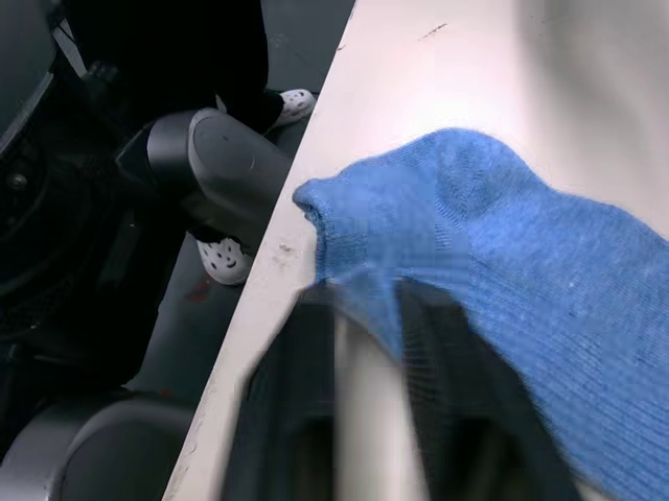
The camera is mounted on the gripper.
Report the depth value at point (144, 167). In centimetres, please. About 30.4 cm from the camera.
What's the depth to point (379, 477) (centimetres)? 10.0 cm or so.
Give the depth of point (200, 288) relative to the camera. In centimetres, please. It's about 102.6 cm away.
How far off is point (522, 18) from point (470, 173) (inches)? It's about 4.3 in.
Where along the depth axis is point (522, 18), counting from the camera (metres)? The camera is 0.188 m from point (522, 18).
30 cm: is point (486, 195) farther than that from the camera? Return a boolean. false
